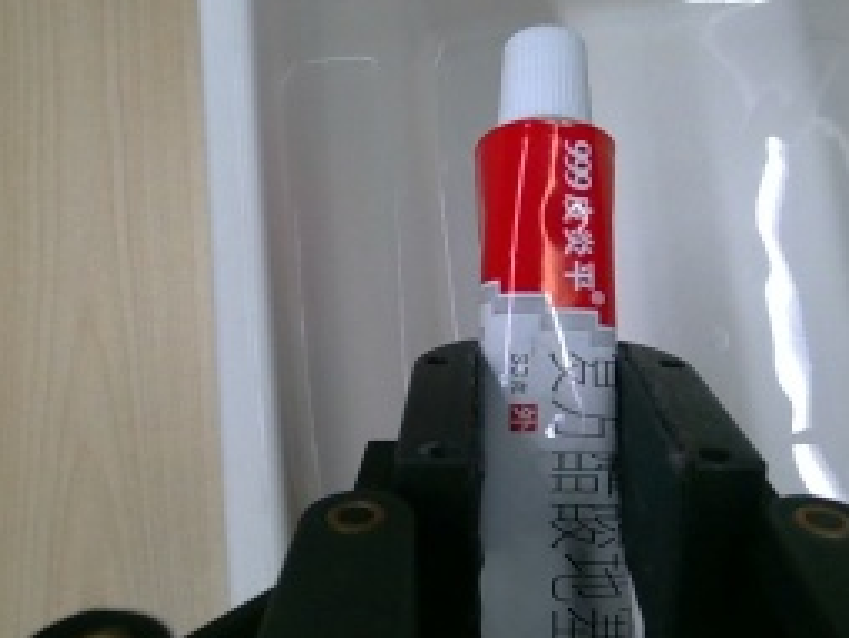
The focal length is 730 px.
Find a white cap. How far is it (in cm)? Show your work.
Location: (546, 55)
Opposite edges: (503, 75), (586, 75)
Span in the image = 586 - 503 = 83 px
Real span ≈ 1.3 cm
Depth = focal length × real span / span in the image = 730 × 1.3 / 83 = 11.4 cm
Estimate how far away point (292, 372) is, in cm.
22.3
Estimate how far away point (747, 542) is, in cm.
7.1
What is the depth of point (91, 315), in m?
0.231
